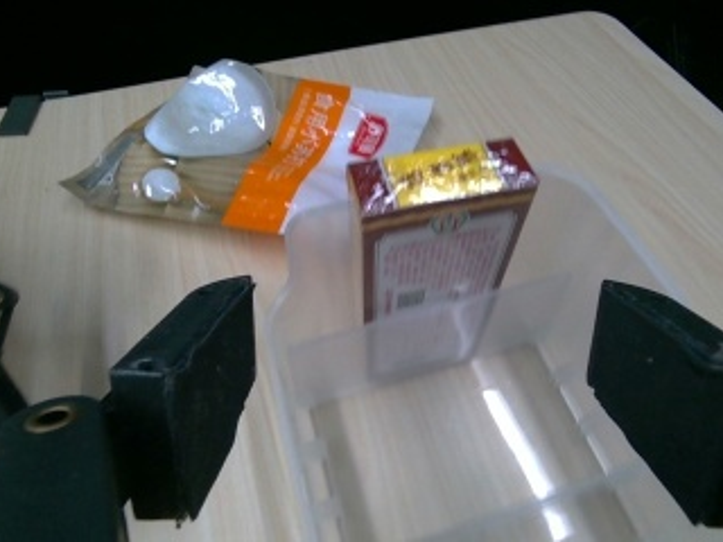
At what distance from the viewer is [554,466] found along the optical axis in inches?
8.80

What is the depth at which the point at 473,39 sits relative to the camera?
433 mm

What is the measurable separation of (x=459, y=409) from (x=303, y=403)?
0.076 metres

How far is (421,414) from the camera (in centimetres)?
23.9

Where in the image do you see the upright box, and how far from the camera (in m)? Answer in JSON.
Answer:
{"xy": [439, 242], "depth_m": 0.168}

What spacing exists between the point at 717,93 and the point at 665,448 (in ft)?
4.328

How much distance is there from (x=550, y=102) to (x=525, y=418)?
0.850ft

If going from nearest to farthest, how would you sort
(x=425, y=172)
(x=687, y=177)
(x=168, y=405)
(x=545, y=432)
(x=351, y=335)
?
(x=168, y=405) → (x=425, y=172) → (x=351, y=335) → (x=545, y=432) → (x=687, y=177)

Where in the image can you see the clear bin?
(575,226)

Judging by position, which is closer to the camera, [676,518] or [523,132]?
[676,518]

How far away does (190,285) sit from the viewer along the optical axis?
0.284m

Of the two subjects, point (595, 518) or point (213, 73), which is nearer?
point (595, 518)

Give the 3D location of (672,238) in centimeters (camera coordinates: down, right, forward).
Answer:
(-2.1, 19.5, 30.2)

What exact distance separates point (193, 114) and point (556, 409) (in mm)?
288

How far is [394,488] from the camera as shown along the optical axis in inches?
8.66

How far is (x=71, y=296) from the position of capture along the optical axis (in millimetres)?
280

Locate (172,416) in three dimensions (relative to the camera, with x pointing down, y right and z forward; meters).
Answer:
(0.019, -0.025, 0.065)

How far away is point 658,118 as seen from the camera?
0.369 meters

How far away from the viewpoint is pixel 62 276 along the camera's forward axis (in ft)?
0.945
